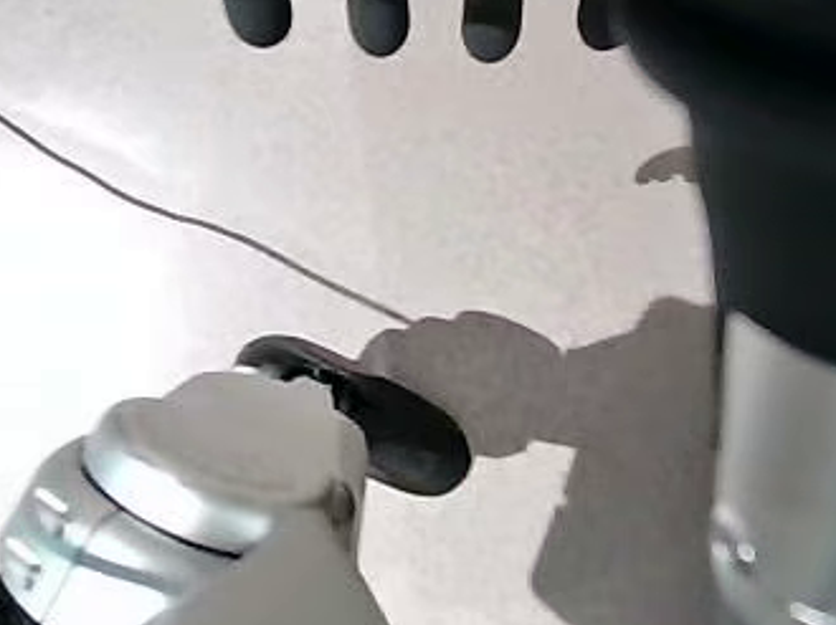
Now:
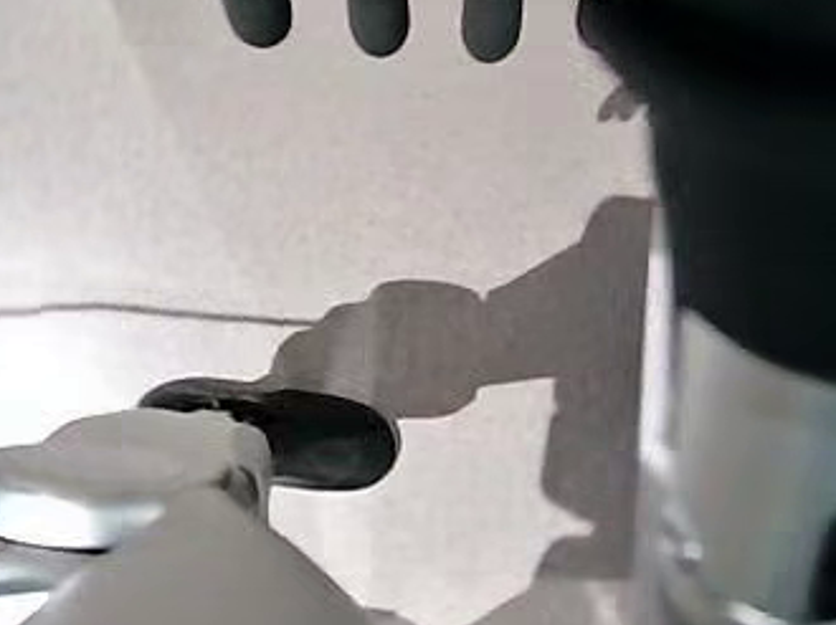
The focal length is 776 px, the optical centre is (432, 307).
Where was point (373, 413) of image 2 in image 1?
[453, 423]
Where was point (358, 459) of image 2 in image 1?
[432, 467]
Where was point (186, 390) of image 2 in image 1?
[295, 350]
